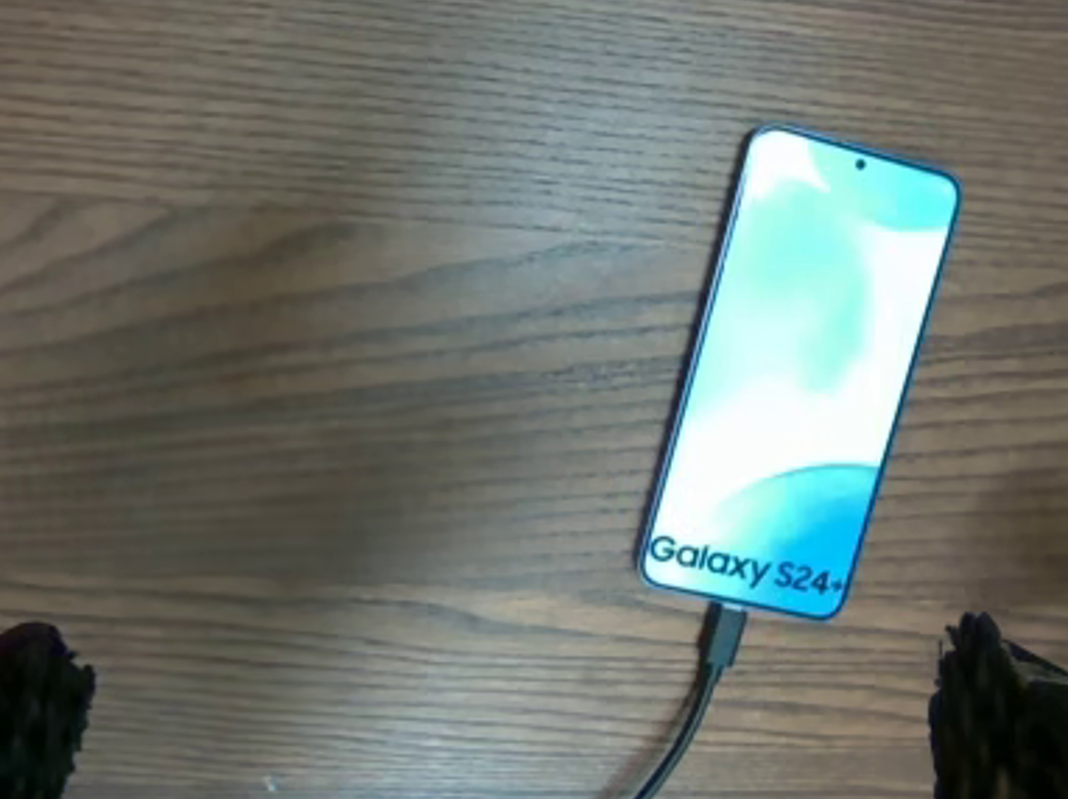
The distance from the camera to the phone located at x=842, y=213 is 299 millimeters.
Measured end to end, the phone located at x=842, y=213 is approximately 159 millimeters.
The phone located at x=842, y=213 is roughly 75 millimeters across.
